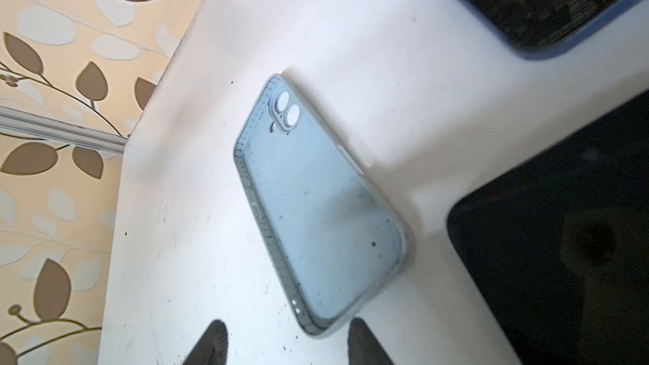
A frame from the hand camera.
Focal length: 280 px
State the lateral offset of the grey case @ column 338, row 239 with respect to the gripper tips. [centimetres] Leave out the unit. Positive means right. +2.9
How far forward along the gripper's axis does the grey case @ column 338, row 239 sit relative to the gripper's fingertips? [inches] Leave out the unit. 2.0
